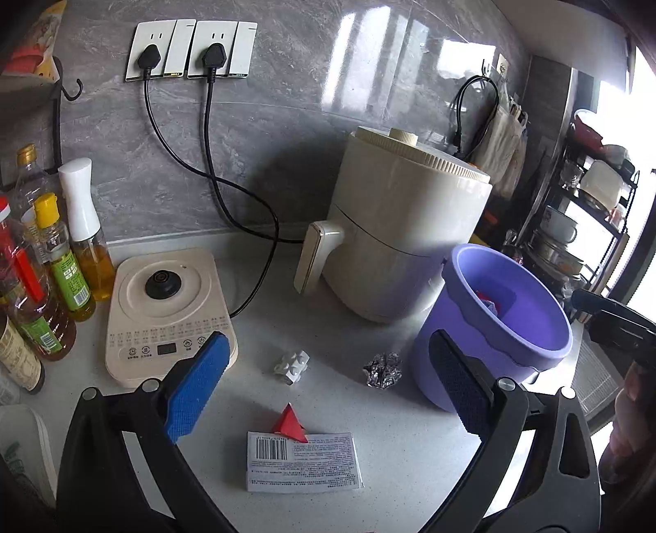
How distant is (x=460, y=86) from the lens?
16.95 inches

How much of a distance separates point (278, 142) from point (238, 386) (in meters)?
0.352

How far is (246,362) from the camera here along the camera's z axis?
0.279 meters

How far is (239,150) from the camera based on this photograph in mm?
342

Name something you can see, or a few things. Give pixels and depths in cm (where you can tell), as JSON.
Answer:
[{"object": "barcode", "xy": [272, 449], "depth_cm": 18.3}, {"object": "red paper triangle", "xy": [289, 422], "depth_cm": 20.3}, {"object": "purple bucket", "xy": [513, 328]}, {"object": "cream air fryer", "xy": [406, 242], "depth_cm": 29.1}, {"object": "foil ball", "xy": [382, 370], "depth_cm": 27.8}]

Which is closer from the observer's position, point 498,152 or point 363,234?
point 363,234

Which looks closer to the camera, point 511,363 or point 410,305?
point 511,363

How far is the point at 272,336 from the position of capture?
0.321 m

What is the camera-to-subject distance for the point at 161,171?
0.974 feet

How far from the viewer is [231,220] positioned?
15.32 inches

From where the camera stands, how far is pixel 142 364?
0.205 metres

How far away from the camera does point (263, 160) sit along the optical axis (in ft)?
1.216

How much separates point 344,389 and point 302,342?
8.5 cm

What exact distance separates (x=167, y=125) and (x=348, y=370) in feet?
1.361

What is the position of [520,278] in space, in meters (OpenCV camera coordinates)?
(0.284, 0.023, 0.293)

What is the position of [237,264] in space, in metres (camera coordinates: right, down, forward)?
(-0.156, 0.003, 0.420)

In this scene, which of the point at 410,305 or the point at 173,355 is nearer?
the point at 173,355

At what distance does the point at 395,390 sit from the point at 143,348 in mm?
312
